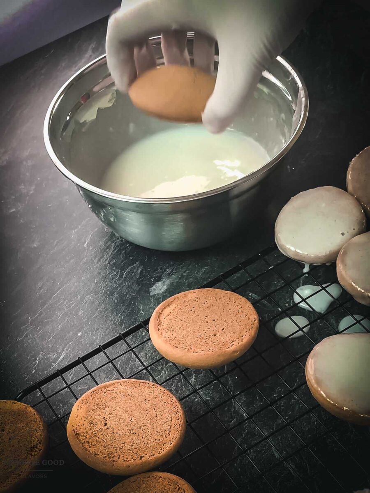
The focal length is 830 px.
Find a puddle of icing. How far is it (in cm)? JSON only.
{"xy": [317, 298], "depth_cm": 66.2}
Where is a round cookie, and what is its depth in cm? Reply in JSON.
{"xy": [126, 426], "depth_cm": 58.5}
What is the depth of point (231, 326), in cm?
62.2
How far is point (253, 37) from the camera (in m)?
0.527
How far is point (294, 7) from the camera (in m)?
0.511
